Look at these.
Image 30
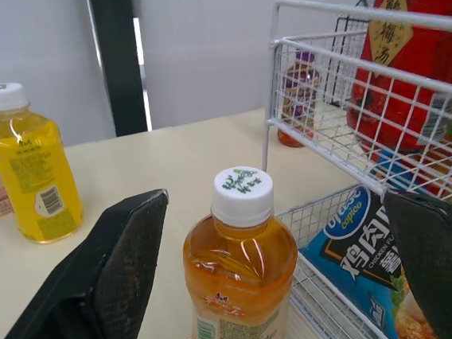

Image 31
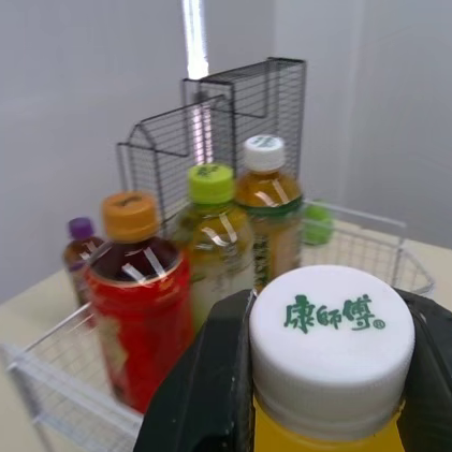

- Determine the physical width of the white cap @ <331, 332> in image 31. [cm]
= 2.8
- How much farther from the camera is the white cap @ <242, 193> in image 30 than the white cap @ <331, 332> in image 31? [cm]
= 6.9
